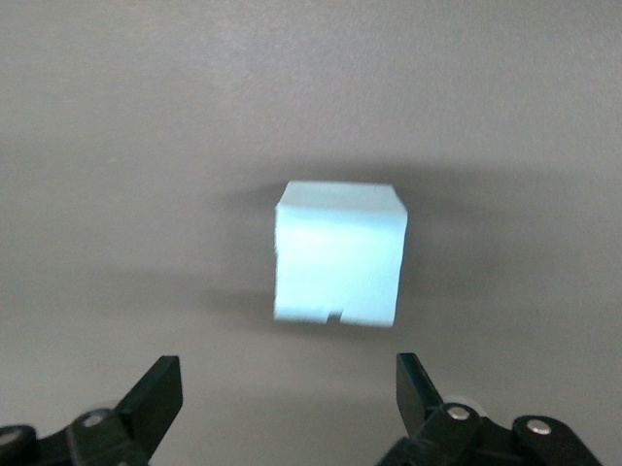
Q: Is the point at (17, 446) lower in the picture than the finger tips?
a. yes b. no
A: a
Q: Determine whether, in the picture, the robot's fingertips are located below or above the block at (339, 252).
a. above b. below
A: b
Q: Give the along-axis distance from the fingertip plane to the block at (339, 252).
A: 0.7 cm
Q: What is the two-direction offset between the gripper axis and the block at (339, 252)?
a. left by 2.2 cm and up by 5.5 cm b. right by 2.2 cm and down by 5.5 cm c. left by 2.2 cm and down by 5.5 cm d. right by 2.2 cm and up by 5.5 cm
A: d
